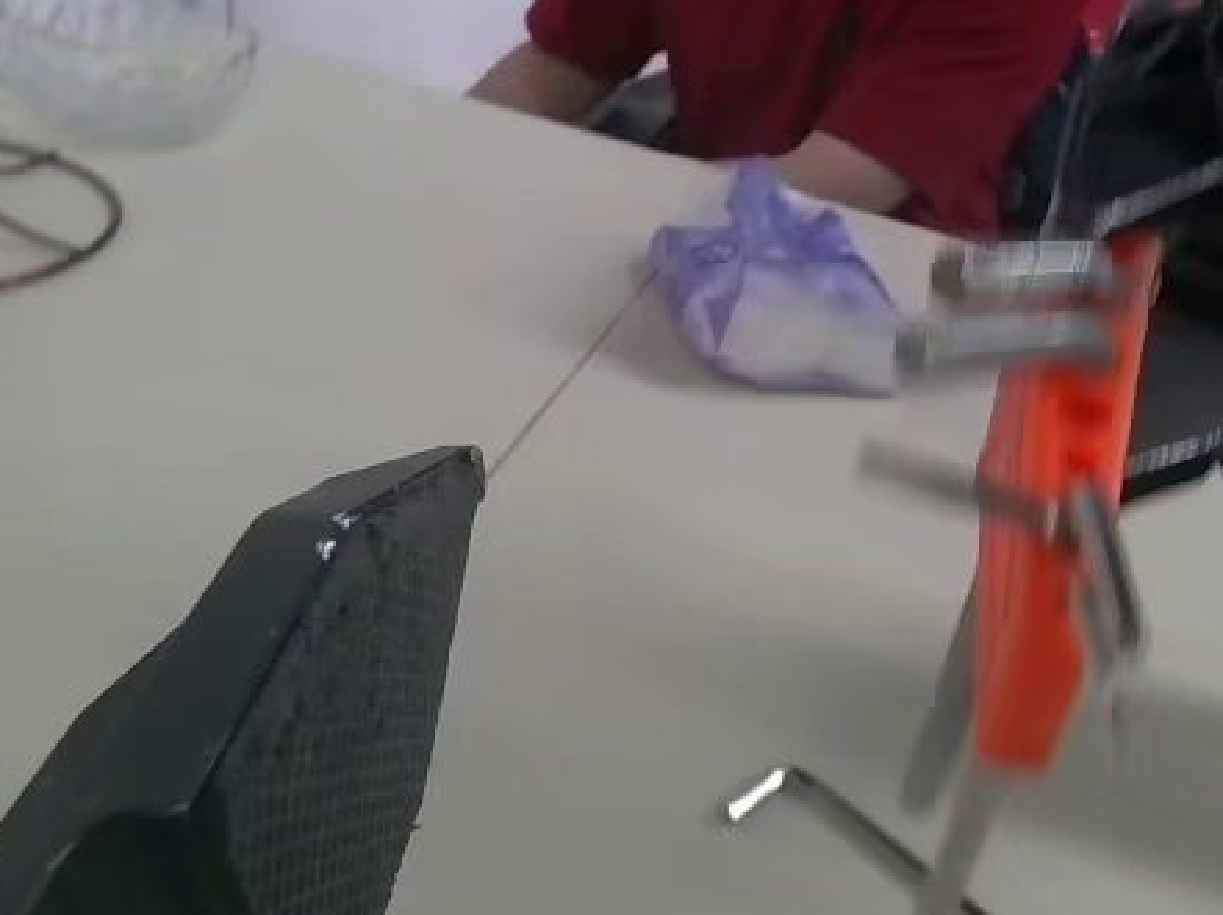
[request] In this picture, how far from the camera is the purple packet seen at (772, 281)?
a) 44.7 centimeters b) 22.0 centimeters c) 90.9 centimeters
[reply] a
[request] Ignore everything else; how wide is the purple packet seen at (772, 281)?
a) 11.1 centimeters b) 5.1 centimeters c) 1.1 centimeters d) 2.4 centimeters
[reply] a
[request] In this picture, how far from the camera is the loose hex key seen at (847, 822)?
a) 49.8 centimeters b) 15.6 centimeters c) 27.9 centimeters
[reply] c
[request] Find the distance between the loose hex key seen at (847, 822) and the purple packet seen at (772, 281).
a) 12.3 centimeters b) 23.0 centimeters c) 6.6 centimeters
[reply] b
